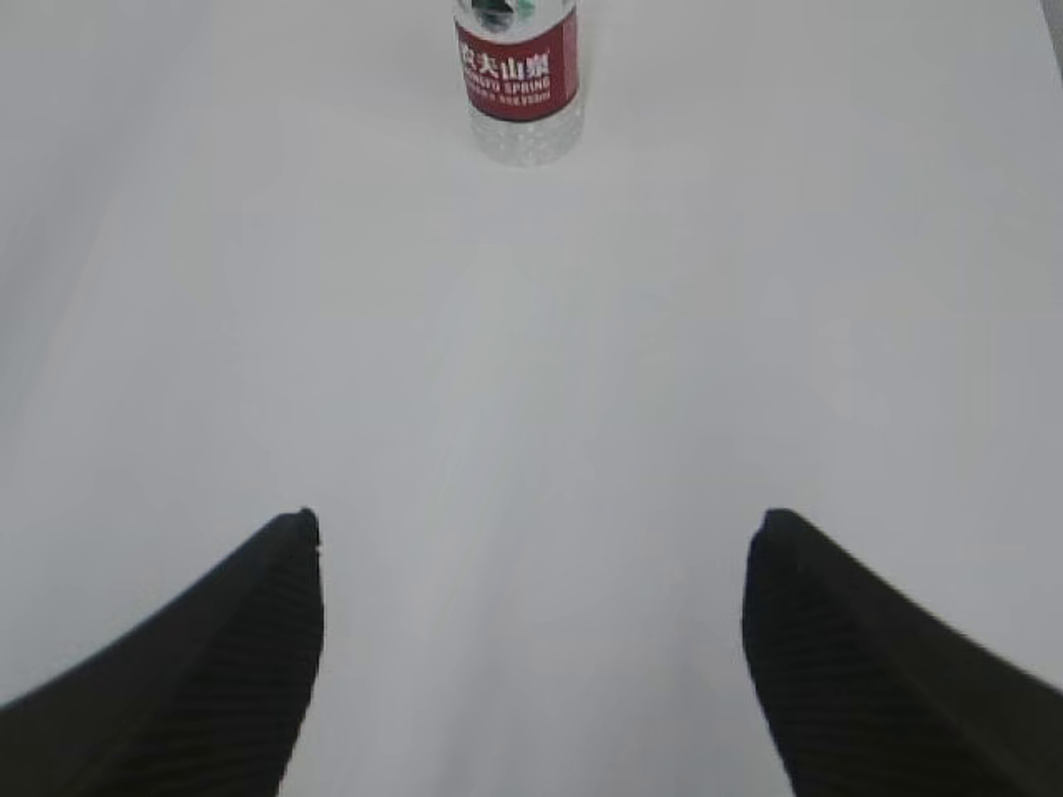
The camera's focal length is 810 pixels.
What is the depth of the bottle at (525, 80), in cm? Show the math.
Real size ≈ 5.9 cm
Endpoints: (465, 84), (578, 77)
Size in pixels = sqrt((578 - 465)^2 + (84 - 77)^2) = 113 px
Depth = focal length * real size / size in pixels = 810 * 5.9 / 113 = 42.3 cm
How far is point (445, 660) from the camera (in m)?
0.32
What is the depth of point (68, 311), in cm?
42.6
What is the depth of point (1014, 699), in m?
0.07
